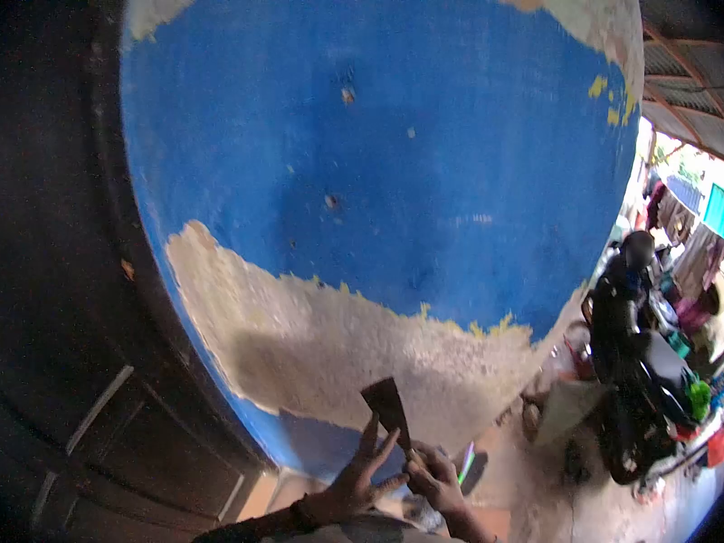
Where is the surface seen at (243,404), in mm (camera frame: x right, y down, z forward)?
(-324, 369, 660)

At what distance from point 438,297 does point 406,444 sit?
0.23m

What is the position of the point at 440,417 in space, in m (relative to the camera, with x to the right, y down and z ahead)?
(0.139, 0.259, 0.431)

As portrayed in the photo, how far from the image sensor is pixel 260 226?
0.30 m

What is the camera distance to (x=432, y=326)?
31.4 centimetres

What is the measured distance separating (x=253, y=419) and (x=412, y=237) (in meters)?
0.77

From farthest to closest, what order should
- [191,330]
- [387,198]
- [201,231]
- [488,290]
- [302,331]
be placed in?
[191,330] > [302,331] > [201,231] > [488,290] > [387,198]

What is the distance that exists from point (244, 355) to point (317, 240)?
0.33 metres

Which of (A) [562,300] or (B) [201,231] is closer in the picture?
(A) [562,300]

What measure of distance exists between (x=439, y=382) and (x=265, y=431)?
686 mm

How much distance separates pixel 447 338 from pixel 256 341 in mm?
312

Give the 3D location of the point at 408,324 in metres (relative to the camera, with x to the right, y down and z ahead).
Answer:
(0.055, 0.062, 0.323)

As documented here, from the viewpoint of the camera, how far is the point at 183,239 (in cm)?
34.6

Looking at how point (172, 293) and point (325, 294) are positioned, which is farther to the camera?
point (172, 293)

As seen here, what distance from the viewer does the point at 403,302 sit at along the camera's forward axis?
305 mm

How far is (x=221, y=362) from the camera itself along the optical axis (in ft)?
1.77

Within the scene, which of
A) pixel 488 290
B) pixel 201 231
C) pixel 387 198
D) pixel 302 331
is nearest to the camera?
pixel 387 198

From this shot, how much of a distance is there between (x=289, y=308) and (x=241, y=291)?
7.9 centimetres

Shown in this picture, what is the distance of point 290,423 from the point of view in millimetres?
630

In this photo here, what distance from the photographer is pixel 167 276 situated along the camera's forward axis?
15.46 inches

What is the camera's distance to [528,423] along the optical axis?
124.5 cm

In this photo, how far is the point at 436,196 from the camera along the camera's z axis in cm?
22.9

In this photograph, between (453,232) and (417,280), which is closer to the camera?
(453,232)
